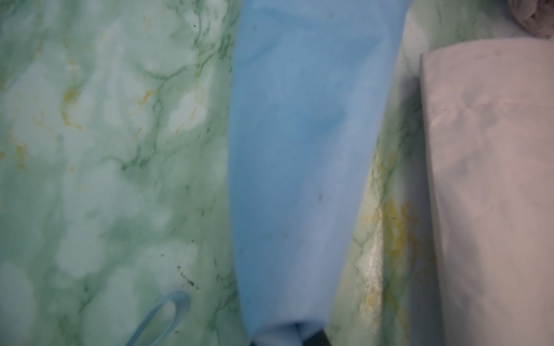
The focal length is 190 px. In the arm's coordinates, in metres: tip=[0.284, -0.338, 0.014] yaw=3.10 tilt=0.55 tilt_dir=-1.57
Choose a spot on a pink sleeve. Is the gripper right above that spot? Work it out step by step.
Pink sleeve: pixel (494, 195)
Spot straight below the gripper: (286, 270)
Gap right in the picture ≈ 0.075 m
Gap up in the picture ≈ 0.037 m
Picture right, in the arm's axes = (cos(yaw), sin(yaw)) = (cos(3.10), sin(3.10)) = (-0.999, 0.042)
Picture up, in the arm's axes = (-sin(yaw), cos(yaw)) = (-0.042, -0.999)
Move = gap right × picture right + gap up × picture up = 0.075 × (-0.999, 0.042) + 0.037 × (-0.042, -0.999) = (-0.076, -0.034) m
New position = tip + move = (0.284, -0.338) + (-0.076, -0.034) = (0.208, -0.372) m
Length of the move = √((-0.076)² + (-0.034)²) = 0.083 m
Lined up (within 0.02 m)? 0.083 ≥ 0.02, so no
